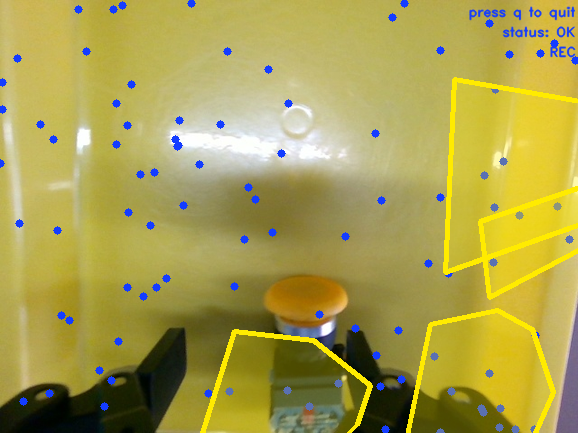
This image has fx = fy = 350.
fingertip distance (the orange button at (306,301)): 2.9 cm.
